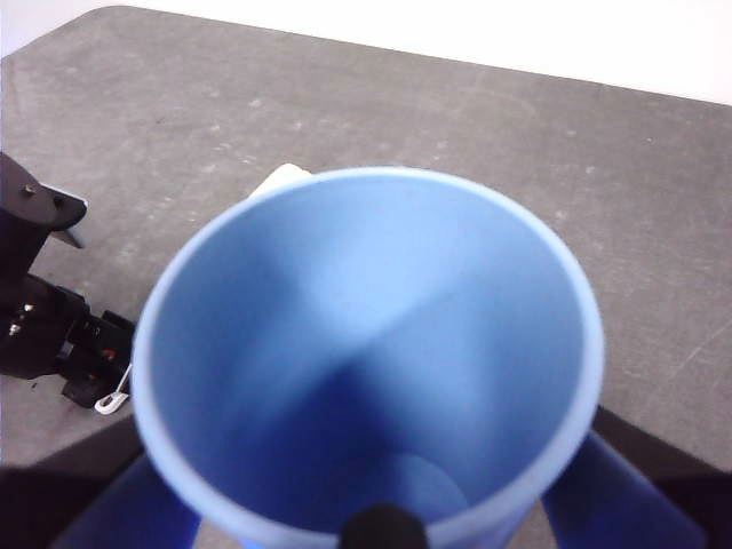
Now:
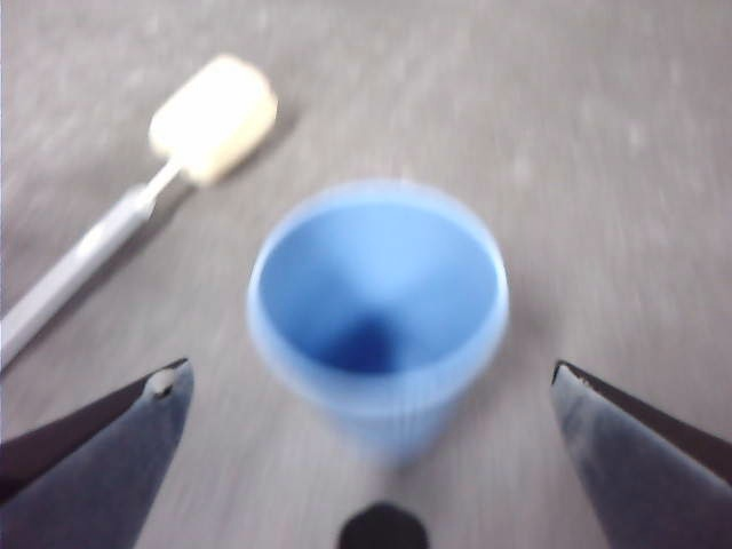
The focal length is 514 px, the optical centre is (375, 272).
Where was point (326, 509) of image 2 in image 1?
hidden
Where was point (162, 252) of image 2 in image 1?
hidden
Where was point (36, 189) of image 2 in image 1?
[150, 249]
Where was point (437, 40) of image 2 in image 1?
[425, 144]
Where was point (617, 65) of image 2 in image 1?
[549, 165]
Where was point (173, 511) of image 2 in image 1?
hidden
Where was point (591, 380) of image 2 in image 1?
on the gripper
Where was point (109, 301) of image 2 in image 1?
hidden
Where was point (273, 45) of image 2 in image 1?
[308, 145]
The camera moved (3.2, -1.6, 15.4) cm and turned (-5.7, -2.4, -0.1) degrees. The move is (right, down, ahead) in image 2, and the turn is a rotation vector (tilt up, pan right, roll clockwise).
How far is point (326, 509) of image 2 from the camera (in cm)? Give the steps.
Same point in image 1: hidden, so can't triangulate
Estimated depth ~ 22.3 cm
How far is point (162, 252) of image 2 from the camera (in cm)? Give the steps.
Same point in image 1: hidden, so can't triangulate
Estimated depth ~ 31.0 cm
